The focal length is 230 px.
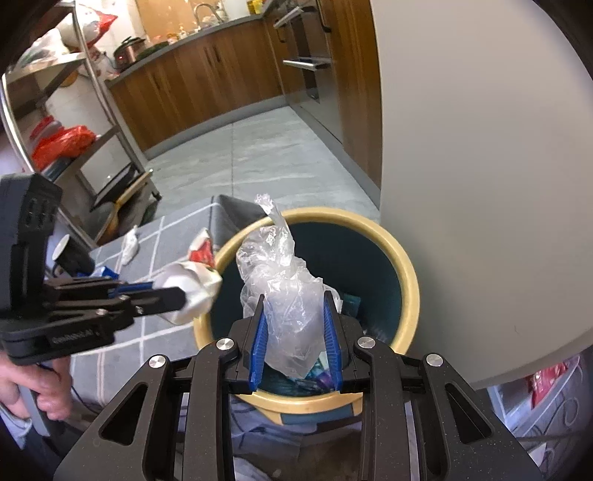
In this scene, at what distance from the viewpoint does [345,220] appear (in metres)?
0.297

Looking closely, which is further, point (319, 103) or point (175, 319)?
point (319, 103)

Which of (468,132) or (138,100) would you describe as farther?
(138,100)

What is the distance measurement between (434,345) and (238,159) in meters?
1.099

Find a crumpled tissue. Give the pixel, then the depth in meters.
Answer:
(131, 242), 0.407 meters

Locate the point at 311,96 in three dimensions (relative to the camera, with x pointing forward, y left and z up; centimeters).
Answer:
(84.7, -6.3, 64.9)

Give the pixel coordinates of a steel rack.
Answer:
[107, 110]

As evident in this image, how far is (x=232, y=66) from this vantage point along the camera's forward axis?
1.179 metres

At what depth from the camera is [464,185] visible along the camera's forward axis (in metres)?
0.147

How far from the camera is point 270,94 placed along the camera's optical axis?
141.3 cm

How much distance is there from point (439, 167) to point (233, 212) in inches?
16.18

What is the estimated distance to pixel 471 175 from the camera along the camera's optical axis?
0.441 feet

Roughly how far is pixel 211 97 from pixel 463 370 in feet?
6.061

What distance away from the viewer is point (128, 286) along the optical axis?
0.456ft

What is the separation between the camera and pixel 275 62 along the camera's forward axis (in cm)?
122.6

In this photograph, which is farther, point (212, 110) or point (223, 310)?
point (212, 110)

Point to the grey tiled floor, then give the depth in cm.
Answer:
[259,148], 109.5 cm

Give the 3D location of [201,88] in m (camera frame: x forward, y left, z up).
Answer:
(1.234, 0.678, 1.108)

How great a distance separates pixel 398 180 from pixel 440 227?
86 mm

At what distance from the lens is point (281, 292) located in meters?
0.118
